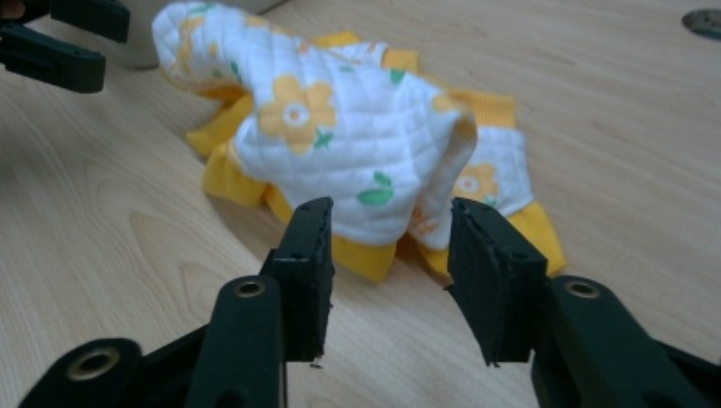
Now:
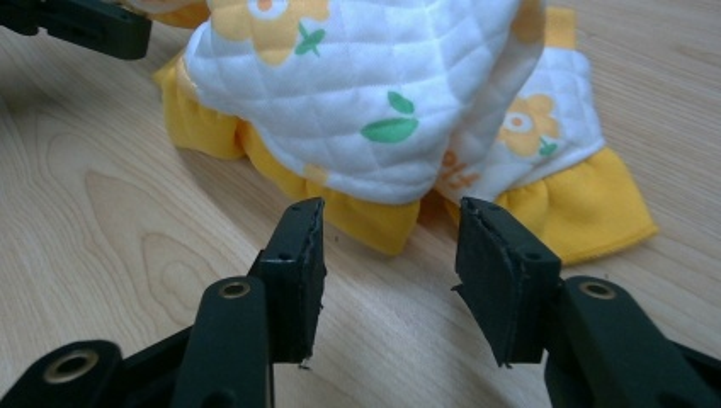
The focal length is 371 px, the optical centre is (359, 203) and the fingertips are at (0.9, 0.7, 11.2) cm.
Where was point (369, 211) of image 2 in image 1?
[360, 250]
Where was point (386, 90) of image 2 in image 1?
[373, 170]
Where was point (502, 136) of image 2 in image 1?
[456, 195]
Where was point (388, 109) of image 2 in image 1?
[374, 183]
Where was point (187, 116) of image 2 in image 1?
[230, 180]
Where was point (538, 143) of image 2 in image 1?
[482, 200]
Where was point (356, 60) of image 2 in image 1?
[353, 151]
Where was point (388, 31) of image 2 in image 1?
[374, 131]
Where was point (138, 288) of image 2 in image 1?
[180, 306]
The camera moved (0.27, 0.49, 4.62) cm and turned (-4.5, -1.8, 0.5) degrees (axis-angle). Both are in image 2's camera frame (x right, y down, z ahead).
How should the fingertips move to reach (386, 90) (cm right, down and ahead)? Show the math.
Match in image 1: (373, 170)
Lens distortion: small
Without the rotation = (373, 170) rotated by (4.5, 1.8, -0.5) degrees = (384, 140)
Shift in y = 140 - 90 = 50 px
Pixels from centre = 140 - 203 = -63 px
Depth = (focal length * move down - pixels from centre * move ahead) / shift = (371 * 0.49 - (-63) * 4.62) / 50 = (181.79 - (-291.06)) / 50 = 472.85 / 50 = 9.5 cm
Right of the camera = (x - centre x) * depth / focal length = (386 - 359) * 9.5 / 371 = 0.7 cm
Down from the camera = (y - centre y) * depth / focal length = (90 - 203) * 9.5 / 371 = -2.9 cm
Offset = (right, down, depth) - fingertips = (0.7, -2.9, 9.5) - (0.9, 0.7, 11.2) = (-0.2, -3.6, -1.7) cm
Is that point where the fingertips would close? no
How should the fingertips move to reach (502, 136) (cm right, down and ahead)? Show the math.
Match in image 1: (456, 195)
Lens distortion: small
Without the rotation = (456, 195) rotated by (4.5, 1.8, -0.5) degrees = (469, 165)
Shift in x = 469 - 502 = -33 px
Pixels from centre = 469 - 359 = 110 px
Depth = (focal length * move right - pixels from centre * move ahead) / shift = (371 * 0.27 - 110 * 4.62) / (-33) = (100.17 - 508.2) / (-33) = -408.03 / (-33) = 12.4 cm
Right of the camera = (x - centre x) * depth / focal length = (502 - 359) * 12.4 / 371 = 4.8 cm
Down from the camera = (y - centre y) * depth / focal length = (136 - 203) * 12.4 / 371 = -2.2 cm
Offset = (right, down, depth) - fingertips = (4.8, -2.2, 12.4) - (0.9, 0.7, 11.2) = (3.9, -2.9, 1.2) cm
Is that point where the fingertips would close? no
